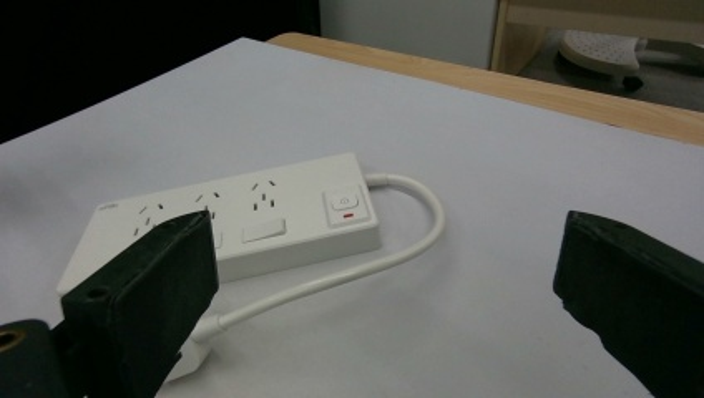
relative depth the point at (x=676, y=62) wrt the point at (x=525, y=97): 110 cm
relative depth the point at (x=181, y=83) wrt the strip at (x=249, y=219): 25 cm
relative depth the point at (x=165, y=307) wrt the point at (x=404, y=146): -27 cm
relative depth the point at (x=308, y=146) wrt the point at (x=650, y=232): 12 cm
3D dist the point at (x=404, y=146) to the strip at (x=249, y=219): 16 cm
